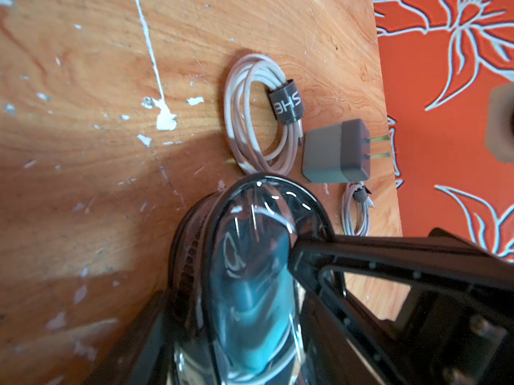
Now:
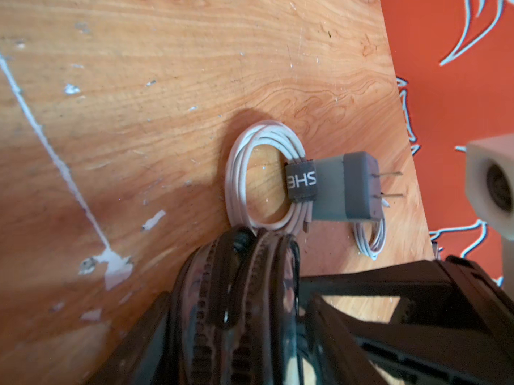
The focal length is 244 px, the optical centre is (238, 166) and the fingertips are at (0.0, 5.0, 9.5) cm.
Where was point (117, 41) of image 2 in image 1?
out of view
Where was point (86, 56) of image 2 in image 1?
out of view
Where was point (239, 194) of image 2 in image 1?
[243, 117]
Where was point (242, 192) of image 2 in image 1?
[247, 119]
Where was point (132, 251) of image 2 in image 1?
[178, 113]
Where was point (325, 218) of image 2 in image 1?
[319, 175]
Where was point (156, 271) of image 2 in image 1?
[191, 139]
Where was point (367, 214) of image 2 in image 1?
[358, 165]
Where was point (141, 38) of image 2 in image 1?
out of view
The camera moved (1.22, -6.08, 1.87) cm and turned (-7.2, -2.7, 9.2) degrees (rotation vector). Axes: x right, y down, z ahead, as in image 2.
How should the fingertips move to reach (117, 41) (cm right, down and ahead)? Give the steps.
In image 1: out of view, so can't triangulate
Estimated depth: about 9.4 cm
Right of the camera: about -4.7 cm
Down from the camera: about -4.6 cm
From the fingertips = (right, down, depth) - fingertips = (-4.7, -4.6, 9.4) - (0.0, 5.0, 9.5) = (-4.7, -9.6, -0.1) cm
Would closing now pinch that exact spot? no
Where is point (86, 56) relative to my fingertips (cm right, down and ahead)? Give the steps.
In image 1: out of view, so can't triangulate
Estimated depth: about 8.6 cm
Right of the camera: about -5.4 cm
Down from the camera: about -3.7 cm
From the fingertips = (right, down, depth) - fingertips = (-5.4, -3.7, 8.6) - (0.0, 5.0, 9.5) = (-5.4, -8.7, -0.9) cm
Would closing now pinch that exact spot? no
